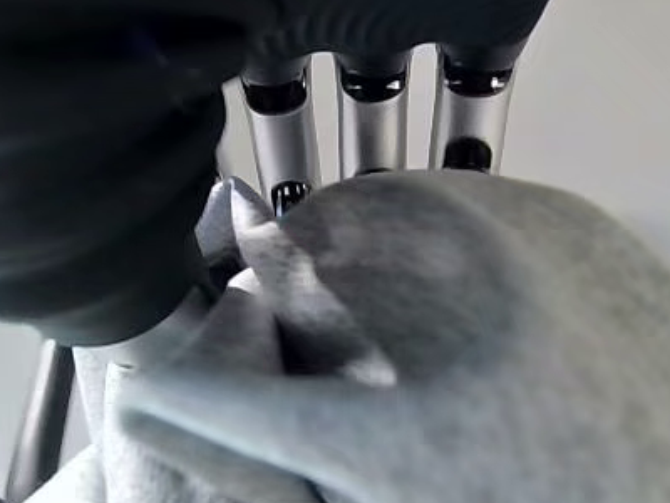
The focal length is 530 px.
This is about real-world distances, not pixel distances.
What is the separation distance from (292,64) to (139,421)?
0.264 feet

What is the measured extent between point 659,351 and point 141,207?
0.07 m

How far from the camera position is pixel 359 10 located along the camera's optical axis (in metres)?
0.08

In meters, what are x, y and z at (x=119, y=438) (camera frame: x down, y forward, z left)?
(0.026, 0.077, 0.030)

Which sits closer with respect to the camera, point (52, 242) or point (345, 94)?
point (52, 242)

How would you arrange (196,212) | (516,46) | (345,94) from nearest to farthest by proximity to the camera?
(196,212)
(516,46)
(345,94)

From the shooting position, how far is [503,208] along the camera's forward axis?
0.284ft

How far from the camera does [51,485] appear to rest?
8.7 cm

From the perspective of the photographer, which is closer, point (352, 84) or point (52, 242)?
point (52, 242)

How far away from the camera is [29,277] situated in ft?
0.23

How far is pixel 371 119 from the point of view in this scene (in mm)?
138

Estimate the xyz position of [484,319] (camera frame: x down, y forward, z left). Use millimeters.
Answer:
(10, 76, -22)

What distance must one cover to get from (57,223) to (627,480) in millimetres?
76

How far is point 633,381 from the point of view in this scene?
7.2 cm

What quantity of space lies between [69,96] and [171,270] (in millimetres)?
32

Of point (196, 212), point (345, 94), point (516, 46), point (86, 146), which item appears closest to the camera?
point (86, 146)

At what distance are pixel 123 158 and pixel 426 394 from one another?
4.9 centimetres

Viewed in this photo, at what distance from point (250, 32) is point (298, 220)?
3.5cm

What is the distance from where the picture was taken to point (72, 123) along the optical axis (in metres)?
0.06

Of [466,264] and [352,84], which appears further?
[352,84]

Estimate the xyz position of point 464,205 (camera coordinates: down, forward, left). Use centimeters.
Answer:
(-0.8, 8.7, -2.2)

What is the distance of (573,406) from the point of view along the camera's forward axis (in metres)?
0.07

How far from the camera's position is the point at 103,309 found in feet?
0.24
